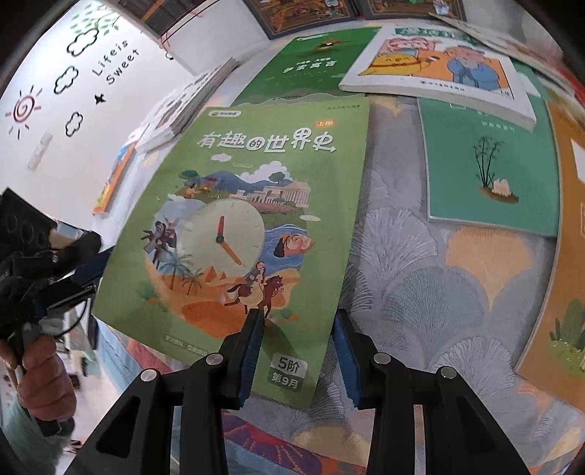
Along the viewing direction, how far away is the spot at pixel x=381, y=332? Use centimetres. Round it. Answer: Roughly 10 cm.
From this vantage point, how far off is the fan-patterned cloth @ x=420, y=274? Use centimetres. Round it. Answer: Roughly 10 cm.
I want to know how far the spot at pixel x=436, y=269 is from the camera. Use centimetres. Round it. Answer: Roughly 10 cm.
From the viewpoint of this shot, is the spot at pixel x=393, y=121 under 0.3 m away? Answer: Yes.
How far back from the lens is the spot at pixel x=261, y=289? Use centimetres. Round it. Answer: Roughly 12 cm.
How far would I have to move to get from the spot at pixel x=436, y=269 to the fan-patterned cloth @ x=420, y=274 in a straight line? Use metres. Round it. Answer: Roughly 0.01 m.
